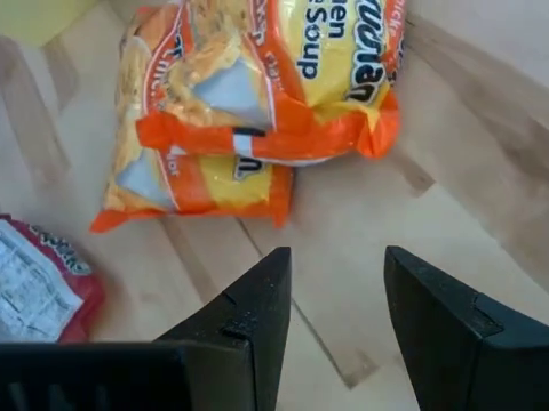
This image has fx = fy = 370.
* **fingertips to the dark red packet @ (22, 280):** 19 cm to the left; 7 cm down; 10 cm forward
